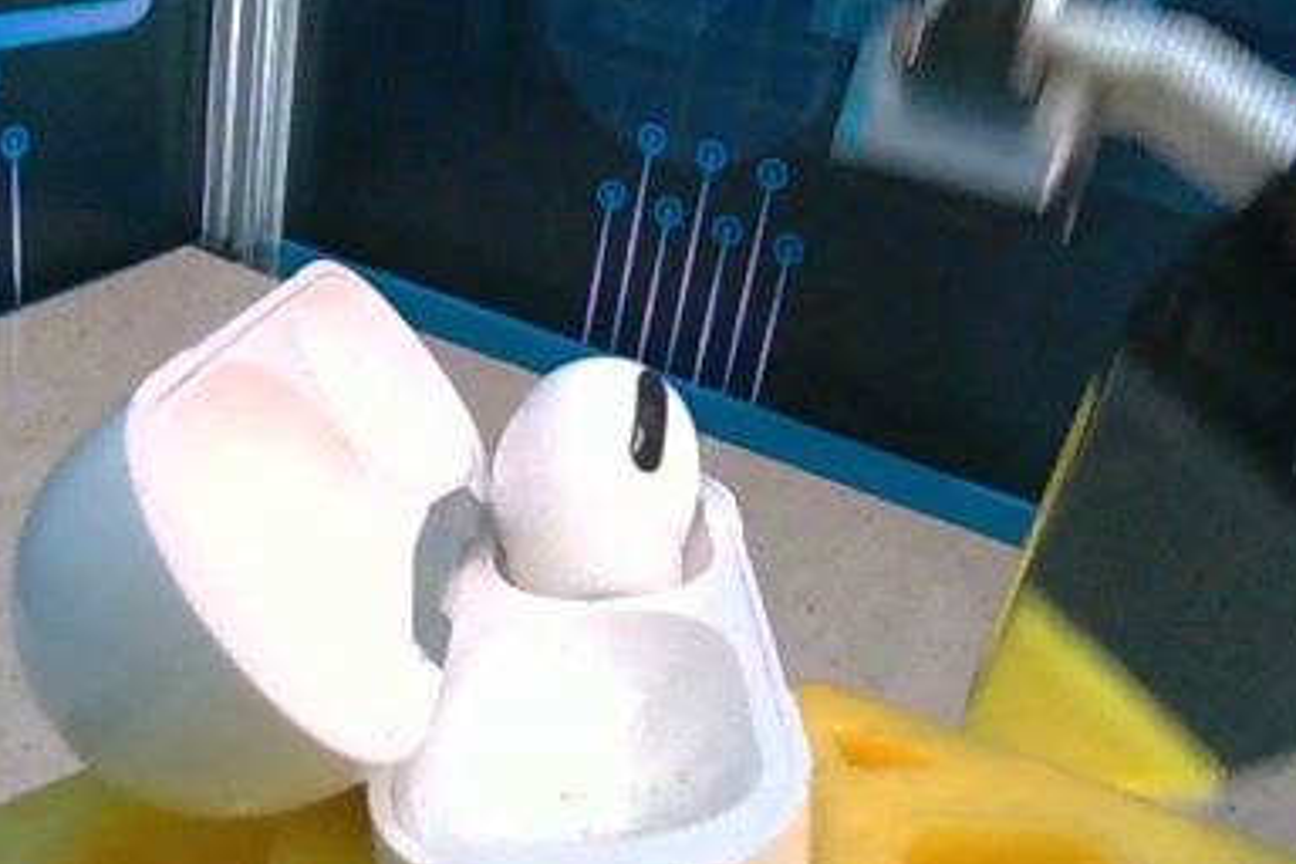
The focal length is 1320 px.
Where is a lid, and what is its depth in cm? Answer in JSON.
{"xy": [237, 555], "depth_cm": 5.9}
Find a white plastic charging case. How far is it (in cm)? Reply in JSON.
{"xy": [592, 788], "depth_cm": 6.1}
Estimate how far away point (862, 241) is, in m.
0.71
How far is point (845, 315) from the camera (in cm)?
72.1
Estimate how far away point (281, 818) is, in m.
0.07
